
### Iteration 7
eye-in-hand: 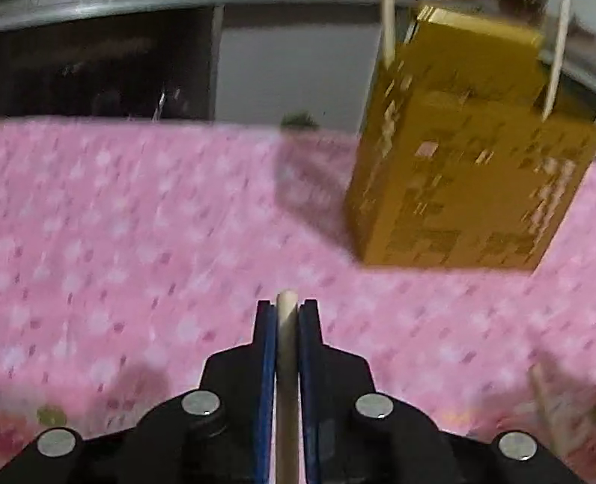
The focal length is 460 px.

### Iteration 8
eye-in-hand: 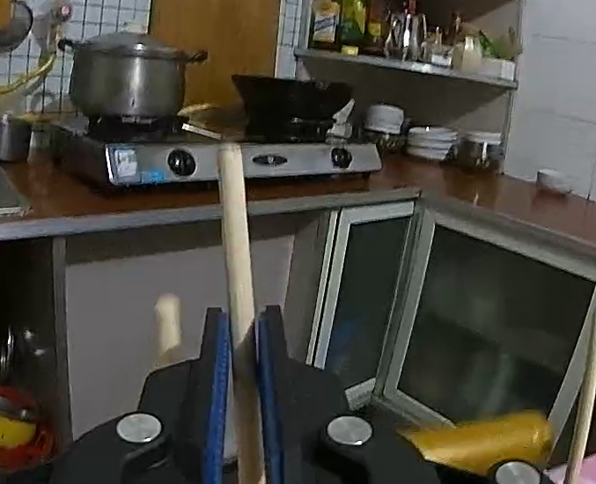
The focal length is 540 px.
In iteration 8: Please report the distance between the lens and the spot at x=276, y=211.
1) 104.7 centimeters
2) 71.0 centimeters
1) 104.7 centimeters

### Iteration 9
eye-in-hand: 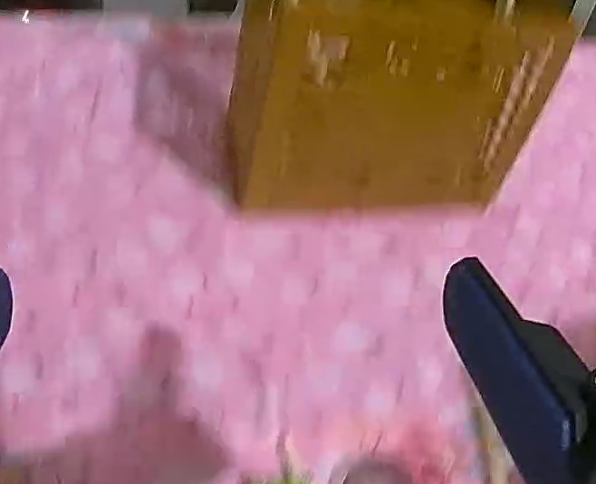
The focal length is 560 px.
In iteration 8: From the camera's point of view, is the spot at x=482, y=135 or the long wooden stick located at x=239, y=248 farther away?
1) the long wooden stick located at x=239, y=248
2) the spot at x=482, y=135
2) the spot at x=482, y=135
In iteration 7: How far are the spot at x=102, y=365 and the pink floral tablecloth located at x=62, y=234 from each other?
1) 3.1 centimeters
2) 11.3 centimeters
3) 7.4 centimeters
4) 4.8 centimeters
2) 11.3 centimeters
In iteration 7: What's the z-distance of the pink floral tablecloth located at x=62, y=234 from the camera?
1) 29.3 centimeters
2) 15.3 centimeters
1) 29.3 centimeters
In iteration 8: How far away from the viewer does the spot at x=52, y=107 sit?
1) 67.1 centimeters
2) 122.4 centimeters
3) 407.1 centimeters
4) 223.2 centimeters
2) 122.4 centimeters
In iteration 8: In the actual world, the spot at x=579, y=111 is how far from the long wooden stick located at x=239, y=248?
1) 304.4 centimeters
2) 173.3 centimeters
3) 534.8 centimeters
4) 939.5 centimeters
2) 173.3 centimeters
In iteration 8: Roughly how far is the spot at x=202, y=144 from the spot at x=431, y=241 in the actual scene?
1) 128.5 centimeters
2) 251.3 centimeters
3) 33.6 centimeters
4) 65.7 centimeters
4) 65.7 centimeters
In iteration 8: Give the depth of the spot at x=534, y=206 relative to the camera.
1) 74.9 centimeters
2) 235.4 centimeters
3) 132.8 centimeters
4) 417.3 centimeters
3) 132.8 centimeters
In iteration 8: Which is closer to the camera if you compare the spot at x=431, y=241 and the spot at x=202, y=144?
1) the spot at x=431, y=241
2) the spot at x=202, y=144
2) the spot at x=202, y=144
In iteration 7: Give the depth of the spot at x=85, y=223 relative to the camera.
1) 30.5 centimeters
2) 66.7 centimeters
1) 30.5 centimeters
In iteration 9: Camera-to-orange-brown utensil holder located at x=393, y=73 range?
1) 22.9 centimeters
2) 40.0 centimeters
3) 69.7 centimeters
1) 22.9 centimeters
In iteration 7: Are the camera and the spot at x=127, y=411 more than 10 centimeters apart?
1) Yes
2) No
1) Yes
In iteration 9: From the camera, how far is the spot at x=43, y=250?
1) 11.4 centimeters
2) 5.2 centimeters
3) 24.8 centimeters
3) 24.8 centimeters
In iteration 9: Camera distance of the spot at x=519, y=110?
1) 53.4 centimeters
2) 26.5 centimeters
2) 26.5 centimeters
